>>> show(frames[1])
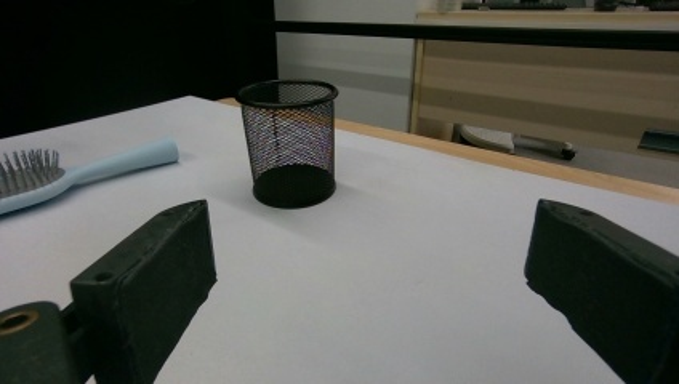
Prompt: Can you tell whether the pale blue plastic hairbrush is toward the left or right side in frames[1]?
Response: Left.

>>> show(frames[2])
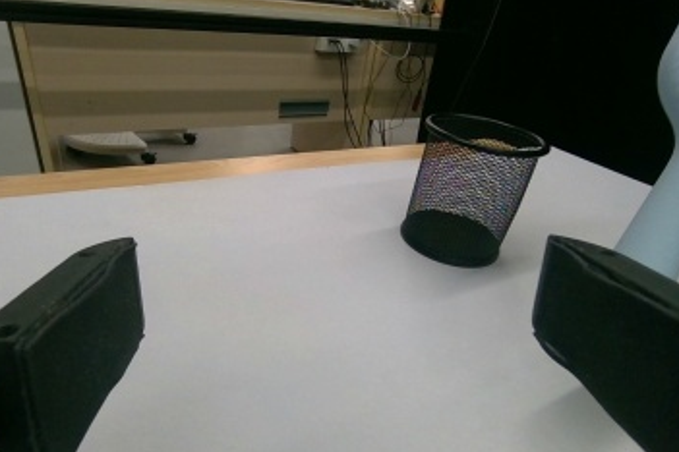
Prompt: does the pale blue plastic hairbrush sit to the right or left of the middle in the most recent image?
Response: Right.

